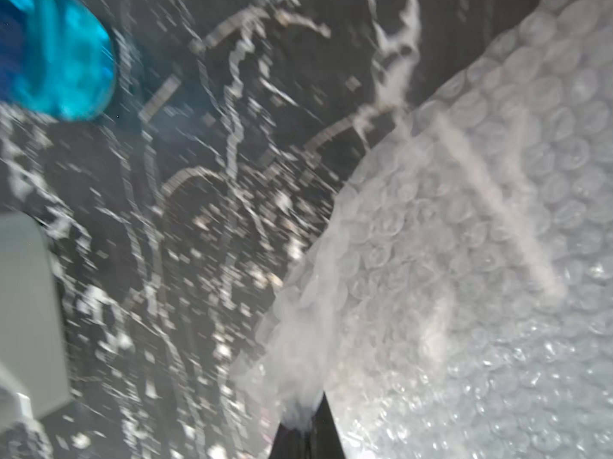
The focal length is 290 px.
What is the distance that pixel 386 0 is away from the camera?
0.378 feet

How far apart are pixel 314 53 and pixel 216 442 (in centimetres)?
19.7

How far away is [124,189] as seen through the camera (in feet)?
0.530

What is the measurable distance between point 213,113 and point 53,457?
0.843 feet

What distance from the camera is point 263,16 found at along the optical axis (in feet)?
0.426

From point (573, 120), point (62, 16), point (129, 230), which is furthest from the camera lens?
point (129, 230)

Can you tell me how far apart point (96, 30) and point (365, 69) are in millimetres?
127

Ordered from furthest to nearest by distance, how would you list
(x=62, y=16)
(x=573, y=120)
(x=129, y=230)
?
1. (x=129, y=230)
2. (x=62, y=16)
3. (x=573, y=120)

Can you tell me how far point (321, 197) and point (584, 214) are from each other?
96mm

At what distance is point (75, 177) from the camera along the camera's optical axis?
0.170 m

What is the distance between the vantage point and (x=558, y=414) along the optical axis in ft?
0.351

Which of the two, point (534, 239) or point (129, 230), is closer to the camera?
point (534, 239)

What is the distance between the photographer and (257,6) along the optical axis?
0.130 metres

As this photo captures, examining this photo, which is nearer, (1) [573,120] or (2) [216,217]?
(1) [573,120]

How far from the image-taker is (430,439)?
0.128 meters

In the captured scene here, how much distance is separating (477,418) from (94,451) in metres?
0.239

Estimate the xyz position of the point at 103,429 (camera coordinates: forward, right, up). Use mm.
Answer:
(190, -134, -124)

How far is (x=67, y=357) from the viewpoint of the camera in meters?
0.191

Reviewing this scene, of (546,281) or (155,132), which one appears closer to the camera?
(546,281)

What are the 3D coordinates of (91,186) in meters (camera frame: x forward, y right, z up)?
(0.168, -0.122, 0.023)

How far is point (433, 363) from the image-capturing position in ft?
0.408

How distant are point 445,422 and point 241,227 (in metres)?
0.126

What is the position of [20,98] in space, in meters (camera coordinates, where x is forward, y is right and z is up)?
(0.127, -0.122, 0.052)
